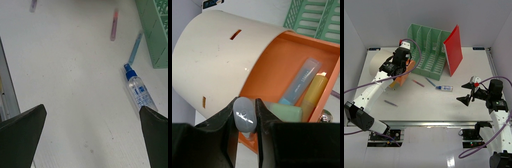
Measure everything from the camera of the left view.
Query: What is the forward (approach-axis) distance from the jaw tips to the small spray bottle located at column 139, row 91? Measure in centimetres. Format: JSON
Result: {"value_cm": 13.8}
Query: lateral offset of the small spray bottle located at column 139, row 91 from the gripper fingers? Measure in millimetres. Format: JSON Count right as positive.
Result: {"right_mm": 90}
